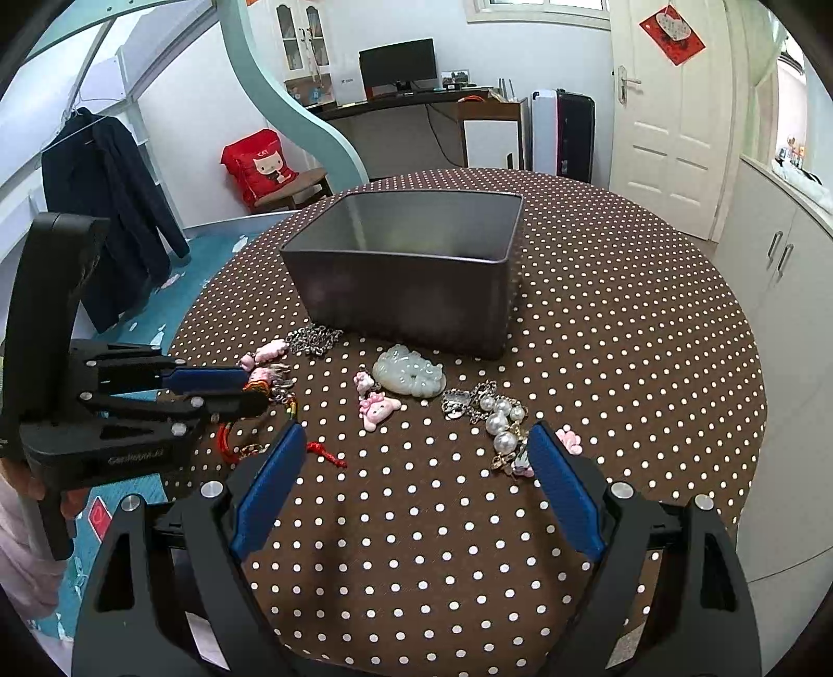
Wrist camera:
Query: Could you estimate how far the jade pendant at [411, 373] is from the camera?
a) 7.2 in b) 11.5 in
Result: a
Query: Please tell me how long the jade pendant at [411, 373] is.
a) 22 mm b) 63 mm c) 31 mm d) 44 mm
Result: d
